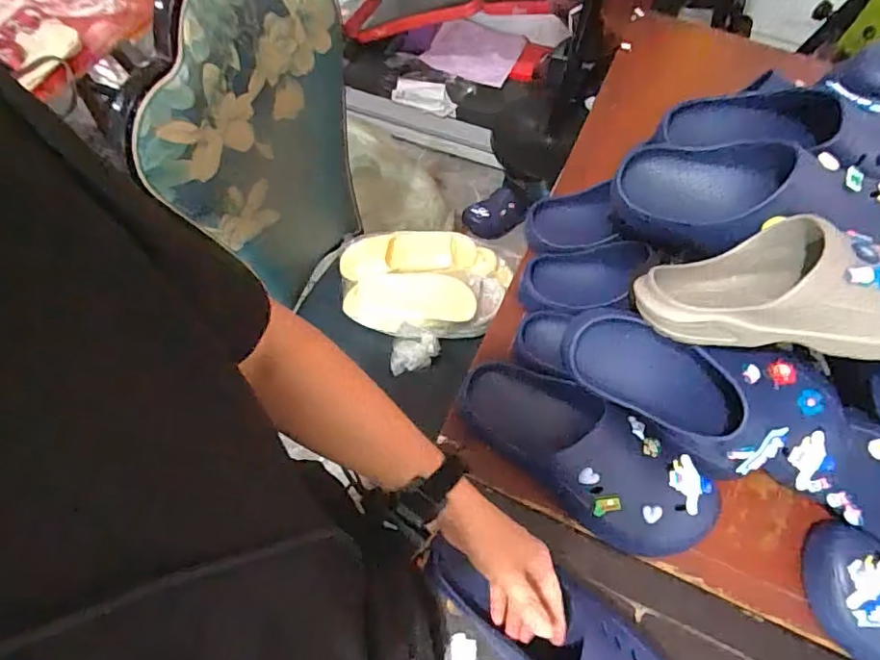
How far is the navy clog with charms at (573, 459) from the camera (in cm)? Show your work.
Edge pixels: (473, 369), (702, 539)
Real span ≈ 31.7 cm
Span in pixels = √((702 − 473)² + (539 − 369)²) = 285 px
Focal length ≈ 540 px
Depth = focal length × real span / span in pixels = 540 × 31.7 / 285 = 60.1 cm
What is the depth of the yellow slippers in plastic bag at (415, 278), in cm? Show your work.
Edge pixels: (339, 272), (512, 277)
Real span ≈ 36.8 cm
Span in pixels = √((512 − 339)² + (277 − 272)²) = 173 px
Depth = focal length × real span / span in pixels = 540 × 36.8 / 173 = 114.9 cm
